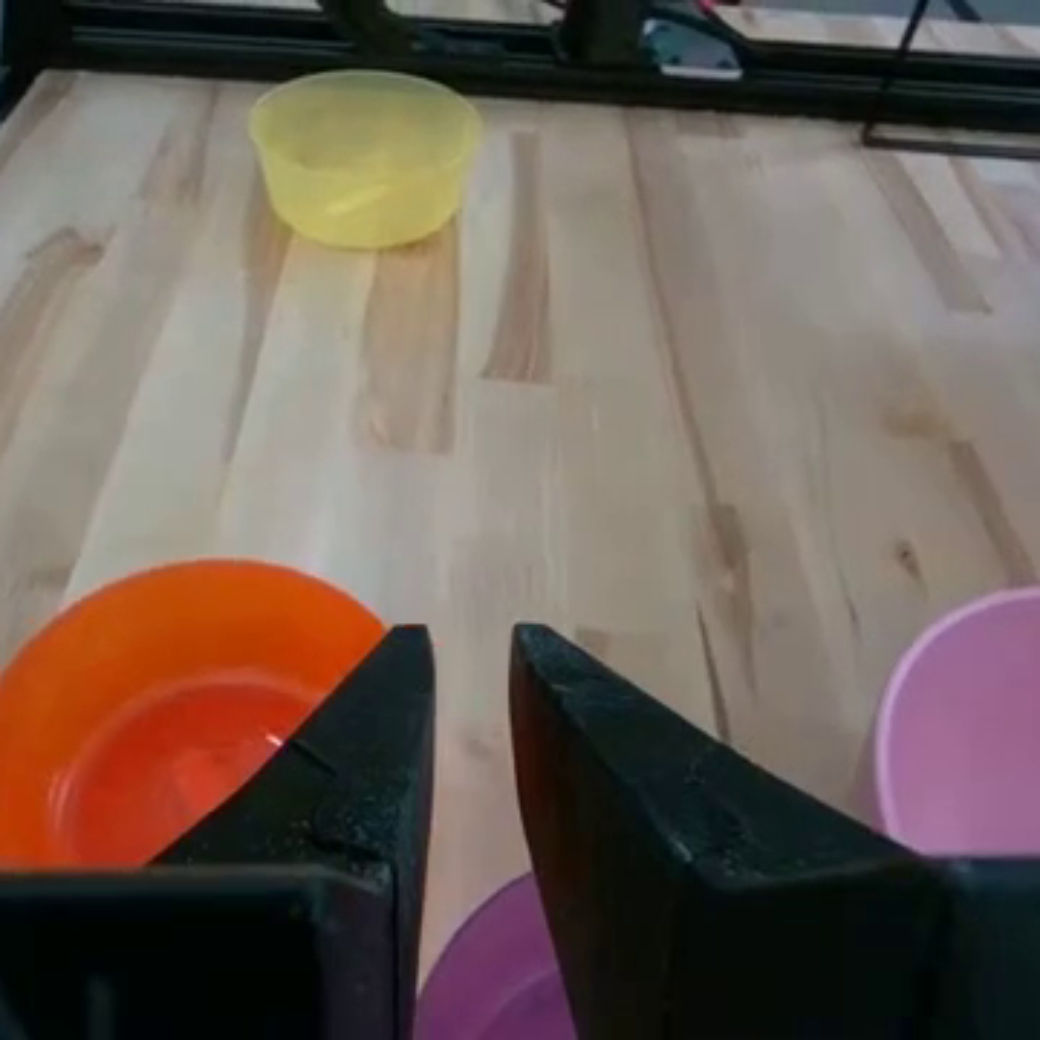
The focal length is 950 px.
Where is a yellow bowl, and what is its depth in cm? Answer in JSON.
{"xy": [368, 134], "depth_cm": 51.4}
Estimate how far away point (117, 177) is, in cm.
51.7
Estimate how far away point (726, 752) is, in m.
0.075
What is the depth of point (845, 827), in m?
0.064
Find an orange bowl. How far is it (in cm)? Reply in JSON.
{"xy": [151, 697], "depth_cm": 29.3}
